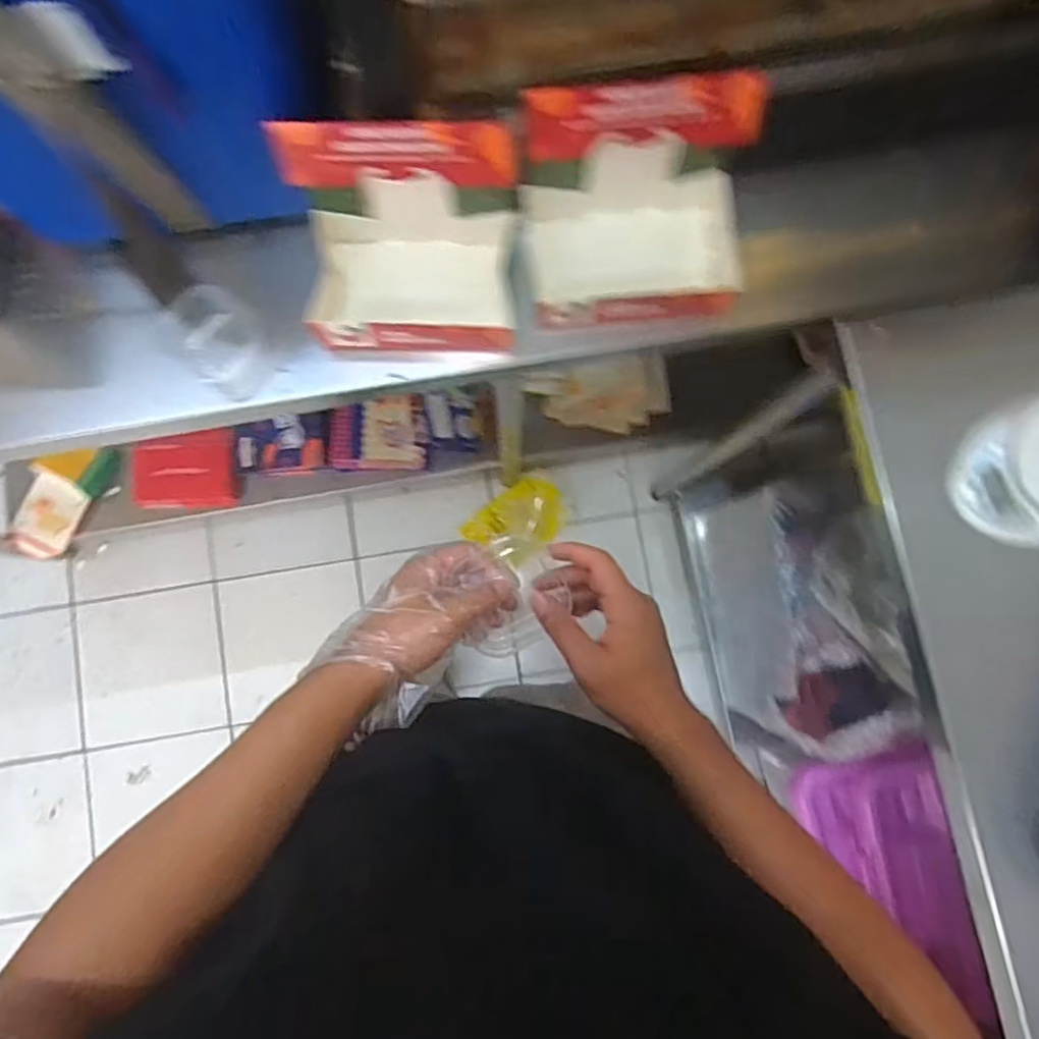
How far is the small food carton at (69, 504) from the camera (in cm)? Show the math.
Edge pixels: (81, 449), (42, 560)
Actual size ~ 22.5 cm
Size in the image = sqrt((81 - 42)**2 + (560 - 449)**2) = 118 px
Focal length ~ 670 px
Depth = focal length * actual size / size in the image = 670 * 22.5 / 118 = 127.8 cm
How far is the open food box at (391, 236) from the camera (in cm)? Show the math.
Edge pixels: (271, 149), (516, 150)
Actual size ~ 20.8 cm
Size in the image = sqrt((516 - 271)**2 + (150 - 149)**2) = 245 px
Depth = focal length * actual size / size in the image = 670 * 20.8 / 245 = 56.9 cm
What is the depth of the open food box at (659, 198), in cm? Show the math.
Edge pixels: (644, 80), (644, 321)
Actual size ~ 20.5 cm
Size in the image = 321 - 80 = 241 px
Depth = focal length * actual size / size in the image = 670 * 20.5 / 241 = 57.0 cm
